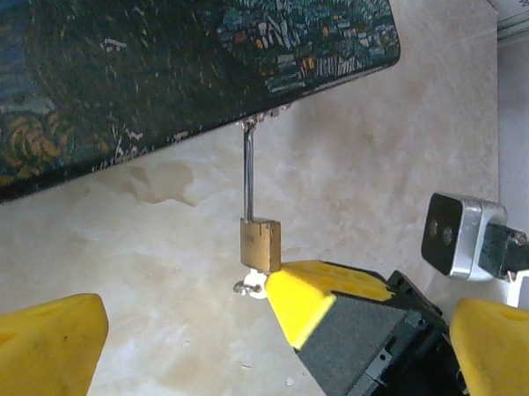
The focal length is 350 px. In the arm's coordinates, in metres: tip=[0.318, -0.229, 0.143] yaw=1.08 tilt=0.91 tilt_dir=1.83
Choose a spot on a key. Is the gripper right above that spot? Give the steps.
Key: pixel (249, 284)
Going straight down, the gripper lands at: (117, 269)
Offset right in the image ≈ 0.055 m
Offset up in the image ≈ -0.008 m
Image right, in the arm's axes = (cos(yaw), sin(yaw)) = (cos(1.08), sin(1.08)) = (0.471, 0.882)
Image up, in the arm's axes = (-sin(yaw), cos(yaw)) = (-0.882, 0.471)
Move = offset right × image right + offset up × image up = 0.055 × (0.471, 0.882) + (-0.008) × (-0.882, 0.471) = (0.033, 0.045) m
Target = tip + move = (0.318, -0.229) + (0.033, 0.045) = (0.351, -0.184) m
Distance to move = √(0.033² + 0.045²) = 0.056 m
Lined up (within 0.02 m)? 0.056 ≥ 0.02, so no
